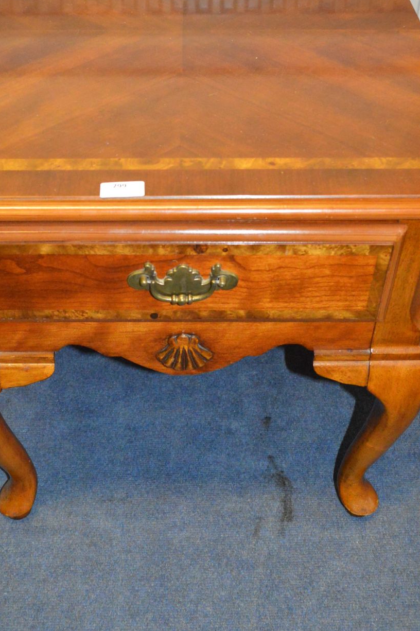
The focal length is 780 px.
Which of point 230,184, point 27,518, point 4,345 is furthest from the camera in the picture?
point 27,518

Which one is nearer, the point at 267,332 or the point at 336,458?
the point at 267,332

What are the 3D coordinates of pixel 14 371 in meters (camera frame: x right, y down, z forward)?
(-0.28, 0.08, 1.10)

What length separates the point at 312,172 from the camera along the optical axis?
3.09 feet

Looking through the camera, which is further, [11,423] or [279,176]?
[11,423]

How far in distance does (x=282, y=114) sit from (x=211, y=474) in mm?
708

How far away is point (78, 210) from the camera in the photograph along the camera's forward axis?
0.89 m

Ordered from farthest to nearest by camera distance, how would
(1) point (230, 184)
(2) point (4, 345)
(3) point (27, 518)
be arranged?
(3) point (27, 518) → (2) point (4, 345) → (1) point (230, 184)

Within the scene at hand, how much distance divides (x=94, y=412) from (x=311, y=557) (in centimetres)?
51

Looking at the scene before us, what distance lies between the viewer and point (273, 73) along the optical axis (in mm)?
1115

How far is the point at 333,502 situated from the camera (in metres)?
1.41

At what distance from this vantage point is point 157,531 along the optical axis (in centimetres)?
137

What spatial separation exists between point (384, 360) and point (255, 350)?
18 cm

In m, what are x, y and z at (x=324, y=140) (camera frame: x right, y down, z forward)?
(0.15, -0.22, 0.99)

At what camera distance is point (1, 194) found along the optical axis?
91 centimetres

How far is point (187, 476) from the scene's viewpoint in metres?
1.45

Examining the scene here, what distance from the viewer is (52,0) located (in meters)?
1.28

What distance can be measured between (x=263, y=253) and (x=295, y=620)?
645mm

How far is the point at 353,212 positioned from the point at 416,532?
71 centimetres

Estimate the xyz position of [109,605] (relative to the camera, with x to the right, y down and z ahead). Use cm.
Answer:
(-16, 47, 127)

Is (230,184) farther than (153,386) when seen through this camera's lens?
No

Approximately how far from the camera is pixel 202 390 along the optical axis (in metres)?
1.61

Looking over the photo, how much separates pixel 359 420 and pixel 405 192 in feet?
2.40
